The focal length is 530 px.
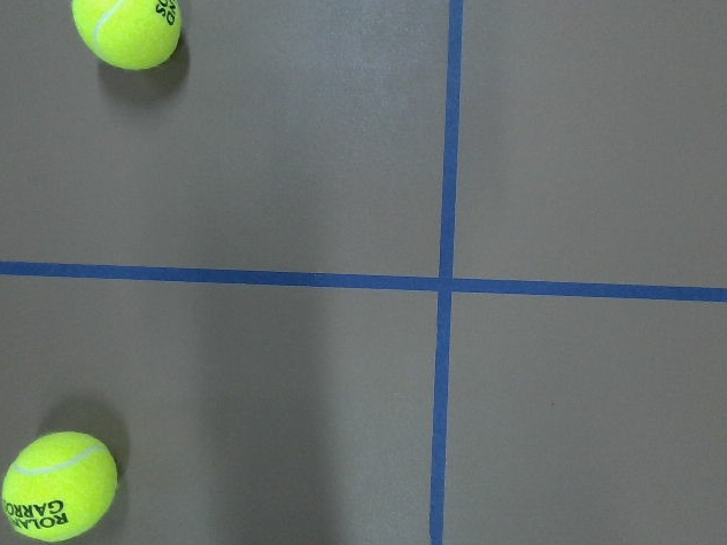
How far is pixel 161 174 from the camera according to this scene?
39.5 cm

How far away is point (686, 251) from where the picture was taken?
39.0cm

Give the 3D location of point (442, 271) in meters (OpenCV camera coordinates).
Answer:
(0.058, -0.001, 0.391)

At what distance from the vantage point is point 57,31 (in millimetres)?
398

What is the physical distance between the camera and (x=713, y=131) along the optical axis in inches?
15.40

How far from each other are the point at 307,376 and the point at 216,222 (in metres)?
0.13

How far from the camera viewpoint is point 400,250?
392mm

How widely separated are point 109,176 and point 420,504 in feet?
1.10

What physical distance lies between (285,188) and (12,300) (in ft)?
0.72

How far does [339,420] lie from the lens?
39.0 centimetres

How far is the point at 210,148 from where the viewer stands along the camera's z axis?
15.55 inches

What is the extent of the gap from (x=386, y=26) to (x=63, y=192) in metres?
0.27

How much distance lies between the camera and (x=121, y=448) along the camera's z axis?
39.2 cm

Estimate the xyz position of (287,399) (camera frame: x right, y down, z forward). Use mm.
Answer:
(-56, 94, 391)

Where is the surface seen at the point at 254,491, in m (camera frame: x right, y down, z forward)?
(-0.080, 0.161, 0.390)

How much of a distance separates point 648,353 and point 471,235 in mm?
156

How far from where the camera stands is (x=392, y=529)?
1.275 feet

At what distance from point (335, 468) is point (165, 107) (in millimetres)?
297
